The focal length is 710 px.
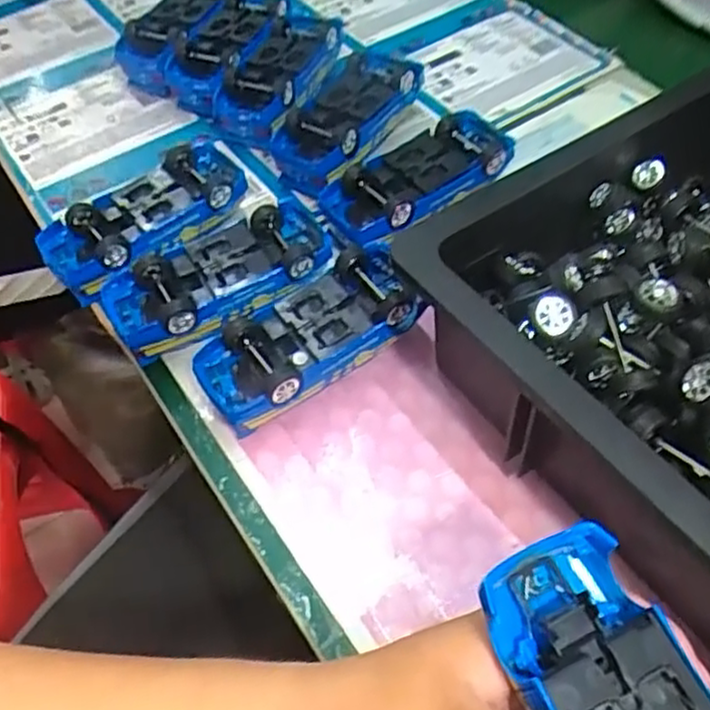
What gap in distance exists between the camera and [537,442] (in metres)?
0.348

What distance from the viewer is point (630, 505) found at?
13.11 inches

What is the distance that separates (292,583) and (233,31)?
0.462m

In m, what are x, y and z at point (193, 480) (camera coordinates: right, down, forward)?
(-0.112, 0.087, 0.495)

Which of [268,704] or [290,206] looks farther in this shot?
[290,206]

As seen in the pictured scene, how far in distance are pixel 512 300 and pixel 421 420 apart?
8.2 centimetres

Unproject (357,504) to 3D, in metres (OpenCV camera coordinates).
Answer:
(0.001, 0.075, 0.360)

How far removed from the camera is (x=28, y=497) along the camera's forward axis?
102.1cm

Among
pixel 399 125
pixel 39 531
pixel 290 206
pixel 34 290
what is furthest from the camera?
pixel 39 531

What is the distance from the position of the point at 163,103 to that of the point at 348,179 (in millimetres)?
219

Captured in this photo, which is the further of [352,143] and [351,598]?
[352,143]

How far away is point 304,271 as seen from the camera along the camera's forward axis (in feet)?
1.363

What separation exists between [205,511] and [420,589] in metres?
0.205

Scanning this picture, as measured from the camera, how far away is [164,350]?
0.410 meters

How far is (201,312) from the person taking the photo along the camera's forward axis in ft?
1.285

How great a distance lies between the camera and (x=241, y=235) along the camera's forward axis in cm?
43.1

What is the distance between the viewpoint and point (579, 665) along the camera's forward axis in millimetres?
231

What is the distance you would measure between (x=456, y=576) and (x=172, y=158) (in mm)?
325

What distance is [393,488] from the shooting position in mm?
365

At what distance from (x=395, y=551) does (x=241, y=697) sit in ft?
0.346

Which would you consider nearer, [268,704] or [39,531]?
[268,704]

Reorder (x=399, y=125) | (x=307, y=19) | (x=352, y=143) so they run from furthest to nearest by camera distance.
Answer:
(x=307, y=19), (x=399, y=125), (x=352, y=143)

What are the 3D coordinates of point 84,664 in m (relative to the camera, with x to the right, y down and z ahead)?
(-0.113, 0.129, 0.299)
